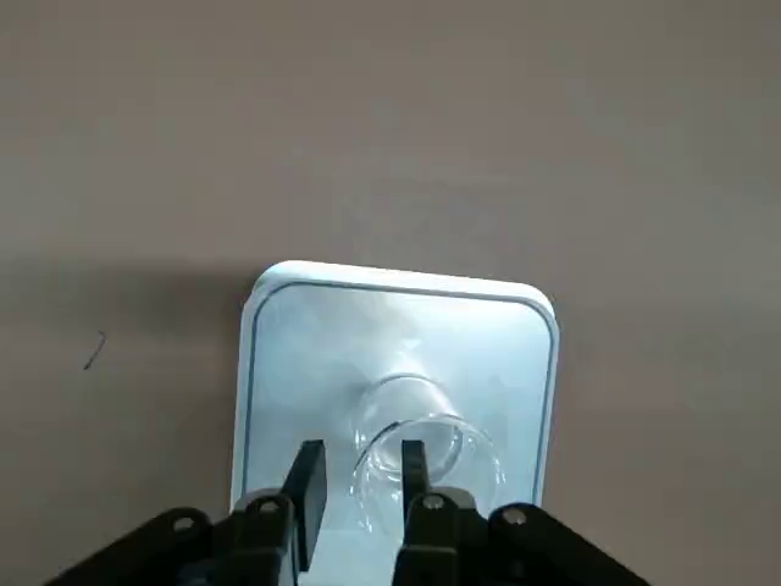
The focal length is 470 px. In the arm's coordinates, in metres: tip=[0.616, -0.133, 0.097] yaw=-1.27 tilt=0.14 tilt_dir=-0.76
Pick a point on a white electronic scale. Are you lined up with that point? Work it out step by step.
White electronic scale: at (273, 391)
Where the gripper would land: (358, 413)
Offset right in the image ≈ -0.036 m
Offset up in the image ≈ 0.011 m
Image right, in the arm's axes = (cos(yaw), sin(yaw)) = (cos(-1.27), sin(-1.27)) = (0.296, -0.955)
Image up, in the arm's axes = (-sin(yaw), cos(yaw)) = (0.955, 0.296)
Move = offset right × image right + offset up × image up = -0.036 × (0.296, -0.955) + 0.011 × (0.955, 0.296) = (0.000, 0.038) m
New position = tip + move = (0.616, -0.133) + (0.000, 0.038) = (0.616, -0.095) m
Distance to move = √(0.000² + 0.038²) = 0.038 m
Lined up (within 0.02 m)? 0.038 ≥ 0.02, so no
